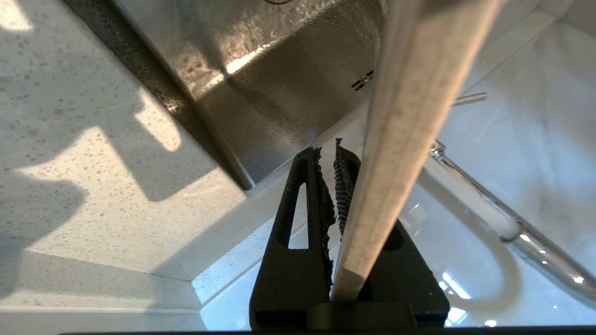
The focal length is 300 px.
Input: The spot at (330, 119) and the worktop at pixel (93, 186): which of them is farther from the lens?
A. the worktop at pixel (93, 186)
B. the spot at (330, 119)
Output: B.
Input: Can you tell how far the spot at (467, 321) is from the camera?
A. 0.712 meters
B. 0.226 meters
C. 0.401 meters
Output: C.
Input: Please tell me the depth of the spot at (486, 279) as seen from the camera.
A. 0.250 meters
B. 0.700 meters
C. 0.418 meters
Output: C.
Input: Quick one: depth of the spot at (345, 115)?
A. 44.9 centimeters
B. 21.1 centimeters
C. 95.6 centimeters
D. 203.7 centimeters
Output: A.
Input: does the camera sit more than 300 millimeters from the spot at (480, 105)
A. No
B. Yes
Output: B.
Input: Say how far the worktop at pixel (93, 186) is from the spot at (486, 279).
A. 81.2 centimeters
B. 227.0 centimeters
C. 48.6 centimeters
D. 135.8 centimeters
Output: C.
